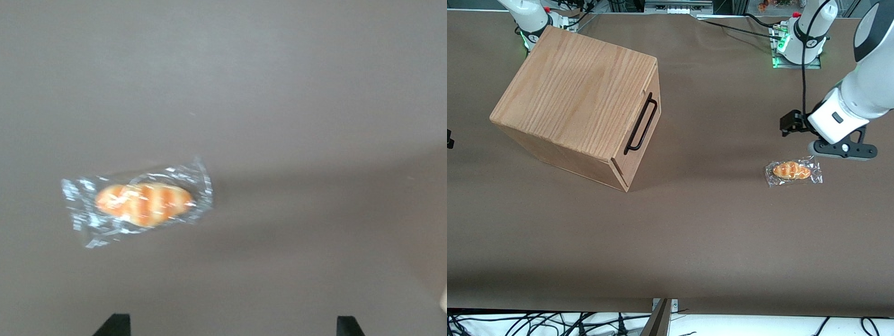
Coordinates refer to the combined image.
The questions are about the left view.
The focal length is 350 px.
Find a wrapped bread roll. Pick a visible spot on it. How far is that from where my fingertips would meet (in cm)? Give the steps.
Where the fingertips would meet: at (231, 303), depth ≈ 16.3 cm
Wrapped bread roll: at (137, 204), depth ≈ 48.0 cm
Ahead = object depth - fingertip depth = 48.0 - 16.3 = 31.7 cm
Right of the fingertips ≈ -15.2 cm
Down from the fingertips ≈ -3.5 cm
Total distance = sqrt(ahead^2 + right^2 + down^2) = sqrt(31.7^2 + (-15.2)^2 + (-3.5)^2) = 35.3 cm
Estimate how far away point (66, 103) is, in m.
0.479
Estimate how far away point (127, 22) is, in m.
0.464
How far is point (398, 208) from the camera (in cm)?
55.9
